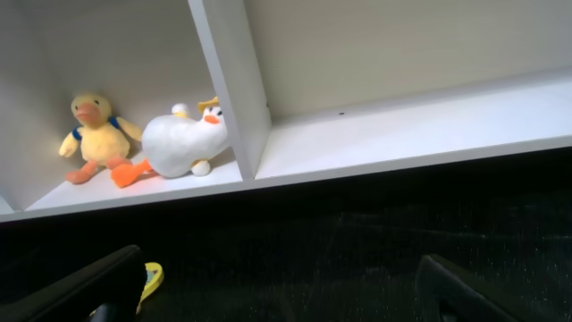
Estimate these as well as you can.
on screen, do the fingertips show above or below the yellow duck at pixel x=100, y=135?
In the photo, the fingertips are below the yellow duck at pixel x=100, y=135.
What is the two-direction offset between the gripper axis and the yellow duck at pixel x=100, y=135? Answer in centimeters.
It's 27.5 centimeters to the left and 9.2 centimeters down.
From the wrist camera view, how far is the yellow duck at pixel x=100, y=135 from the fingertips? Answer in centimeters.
42.9 centimeters from the fingertips.
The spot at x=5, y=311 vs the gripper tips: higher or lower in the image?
In the image, the spot at x=5, y=311 appears lower than the gripper tips.
